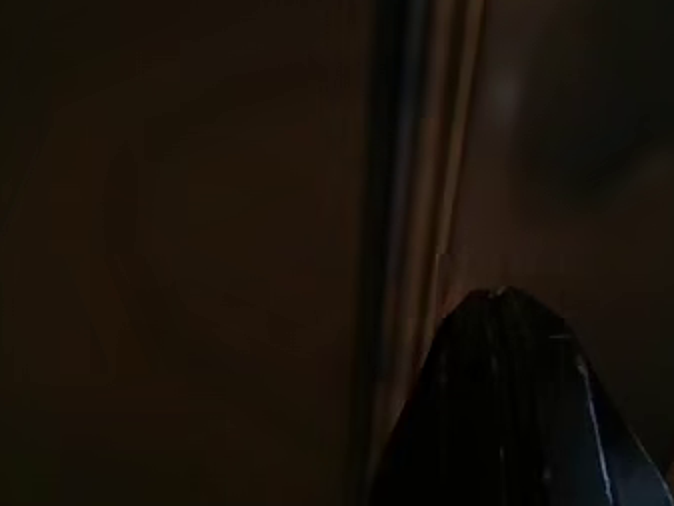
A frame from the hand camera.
What's the distance to the surface at (405, 257) from the camera position (inches)? -> 4.3
Tell me how far into the scene the surface at (541, 389) sits, measured from the camera. (in inches) -> 3.0
Can you see whether the surface at (359, 255) or the surface at (421, 63) is farther from the camera? -> surface at (359, 255)
